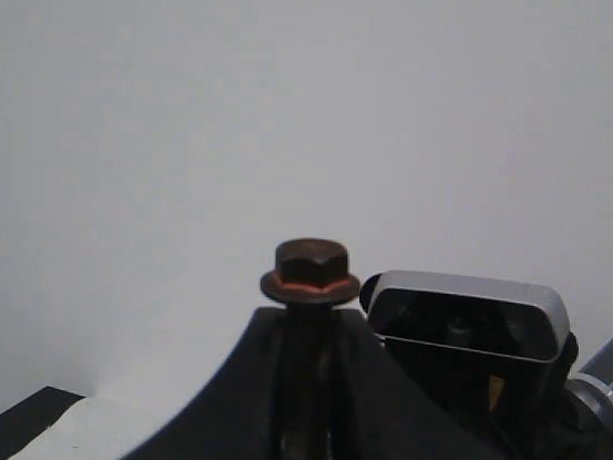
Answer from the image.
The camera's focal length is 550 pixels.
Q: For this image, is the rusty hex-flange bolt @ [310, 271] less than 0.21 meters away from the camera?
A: Yep
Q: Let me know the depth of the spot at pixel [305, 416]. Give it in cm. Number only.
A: 11.3
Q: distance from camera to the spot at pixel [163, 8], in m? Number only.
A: 0.636
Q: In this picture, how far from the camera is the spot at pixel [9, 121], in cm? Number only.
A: 74.2
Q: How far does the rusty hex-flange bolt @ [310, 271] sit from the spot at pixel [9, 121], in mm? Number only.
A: 770
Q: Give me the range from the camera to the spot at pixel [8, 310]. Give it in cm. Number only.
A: 82.8
